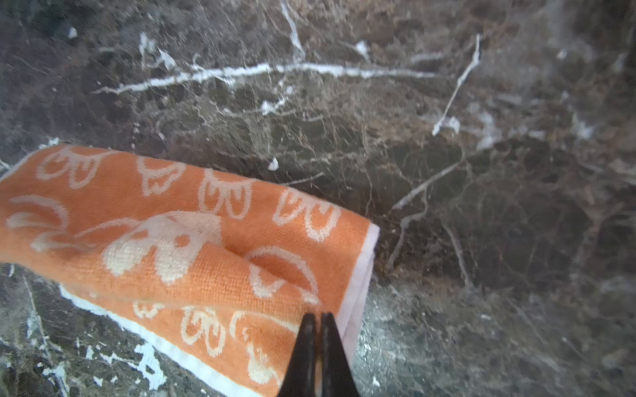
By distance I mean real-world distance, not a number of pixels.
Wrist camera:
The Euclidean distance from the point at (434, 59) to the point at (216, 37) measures 15.2 centimeters.
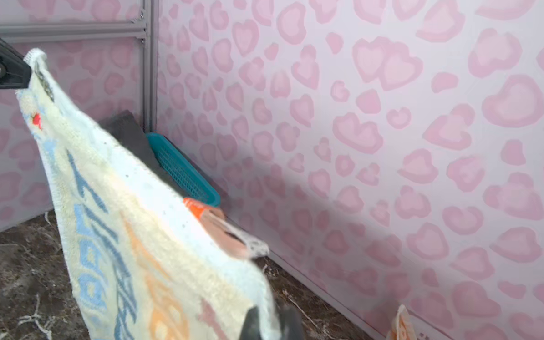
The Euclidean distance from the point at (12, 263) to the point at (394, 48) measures 83.3 centimeters.
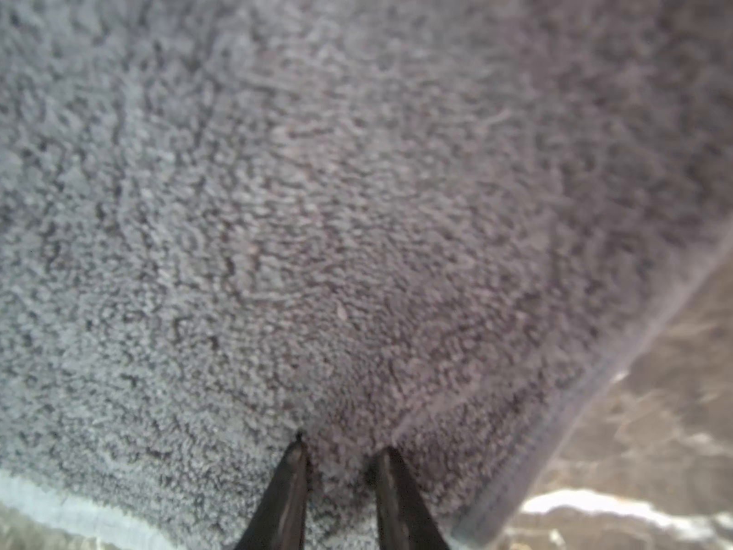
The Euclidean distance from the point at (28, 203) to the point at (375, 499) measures 11.6 centimeters.
